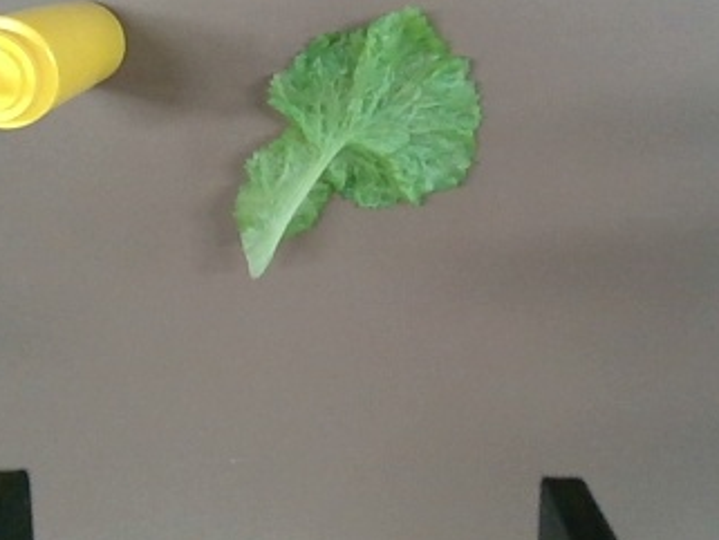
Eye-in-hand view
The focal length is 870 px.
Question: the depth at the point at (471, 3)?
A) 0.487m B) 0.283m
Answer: A

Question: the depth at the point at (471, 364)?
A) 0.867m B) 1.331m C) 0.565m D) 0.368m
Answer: C

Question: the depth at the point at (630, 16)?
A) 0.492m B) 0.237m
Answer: A

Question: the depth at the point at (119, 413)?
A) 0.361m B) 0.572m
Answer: B

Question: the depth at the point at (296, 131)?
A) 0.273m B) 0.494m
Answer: B

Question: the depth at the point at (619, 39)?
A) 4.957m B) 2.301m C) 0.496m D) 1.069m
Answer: C

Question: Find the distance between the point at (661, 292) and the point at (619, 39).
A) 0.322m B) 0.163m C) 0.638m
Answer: B

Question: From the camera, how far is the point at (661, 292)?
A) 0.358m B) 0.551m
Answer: B

